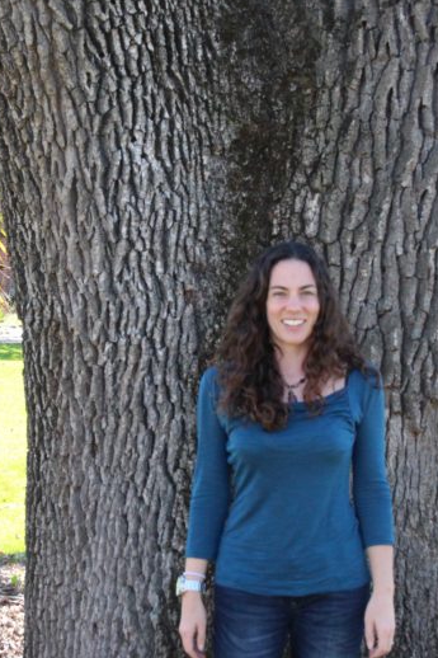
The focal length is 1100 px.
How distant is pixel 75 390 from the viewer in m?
3.23

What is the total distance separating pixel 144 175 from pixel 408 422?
40.0 inches

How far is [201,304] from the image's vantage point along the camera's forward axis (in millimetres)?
3168

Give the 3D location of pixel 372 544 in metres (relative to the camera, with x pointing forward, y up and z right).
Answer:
(2.72, -0.52, 0.37)

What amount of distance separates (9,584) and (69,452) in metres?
2.97

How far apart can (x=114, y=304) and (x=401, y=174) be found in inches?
34.8

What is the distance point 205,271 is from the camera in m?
3.17

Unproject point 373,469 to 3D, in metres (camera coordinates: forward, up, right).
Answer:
(2.73, -0.34, 0.38)

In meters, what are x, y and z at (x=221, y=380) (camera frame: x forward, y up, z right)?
(2.73, -0.13, 0.01)

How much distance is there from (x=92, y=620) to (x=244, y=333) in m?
1.08

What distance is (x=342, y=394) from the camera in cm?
273

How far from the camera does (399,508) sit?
3.14 m

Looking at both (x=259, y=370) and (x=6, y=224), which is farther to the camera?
(x=6, y=224)

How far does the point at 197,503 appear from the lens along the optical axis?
276 centimetres

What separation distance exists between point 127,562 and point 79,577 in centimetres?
18

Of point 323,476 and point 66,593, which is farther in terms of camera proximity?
point 66,593

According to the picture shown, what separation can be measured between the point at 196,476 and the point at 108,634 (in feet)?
2.44

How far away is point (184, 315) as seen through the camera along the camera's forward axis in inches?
124

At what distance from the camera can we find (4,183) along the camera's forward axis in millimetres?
3291

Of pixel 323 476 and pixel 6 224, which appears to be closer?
pixel 323 476

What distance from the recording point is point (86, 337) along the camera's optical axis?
3189mm
